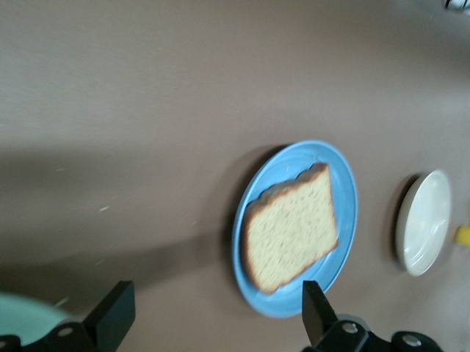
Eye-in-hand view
The gap between the jaw tips and the plate at 346,179 is about 10 inches.
